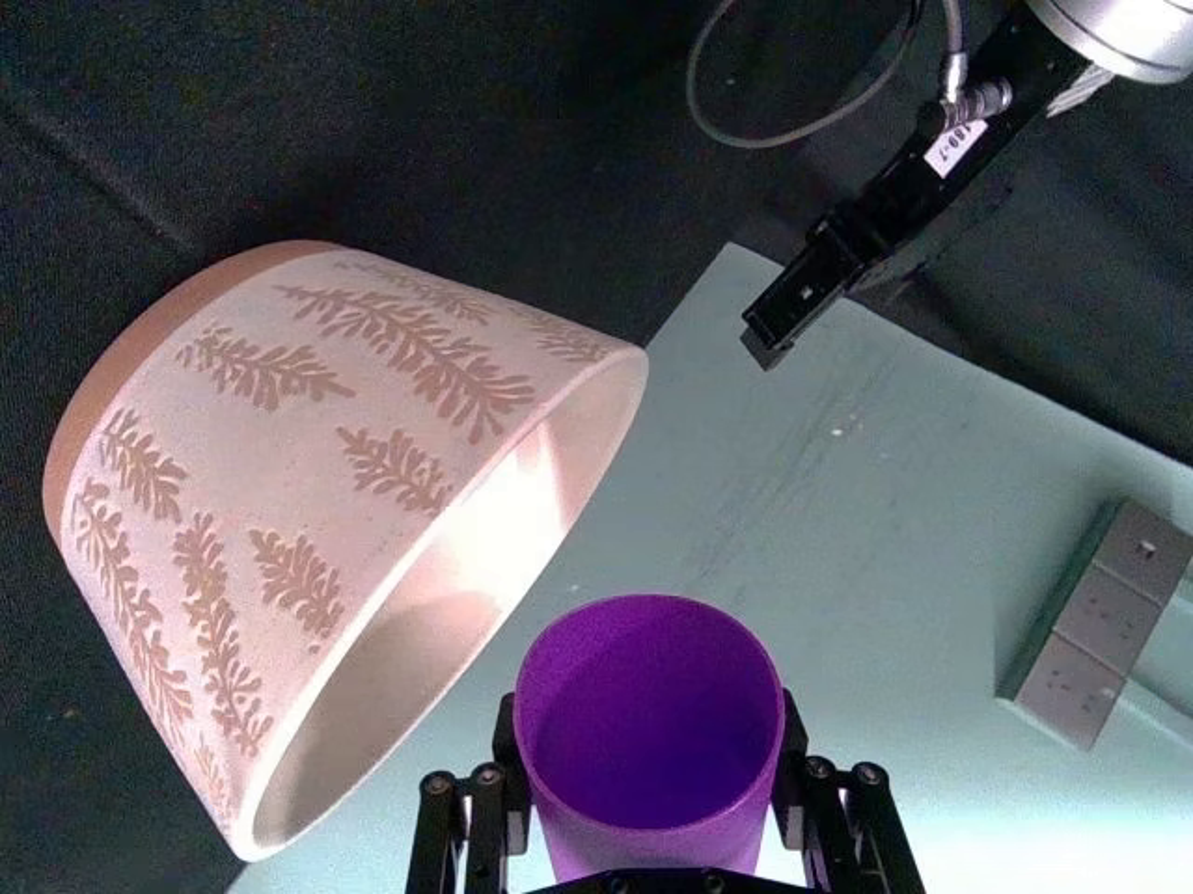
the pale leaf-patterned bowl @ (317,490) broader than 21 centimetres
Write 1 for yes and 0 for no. 0
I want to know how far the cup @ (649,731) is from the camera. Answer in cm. about 16.7 centimetres
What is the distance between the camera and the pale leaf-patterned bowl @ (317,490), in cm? about 11.2 centimetres
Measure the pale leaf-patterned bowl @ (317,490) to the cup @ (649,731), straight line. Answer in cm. about 9.7 centimetres
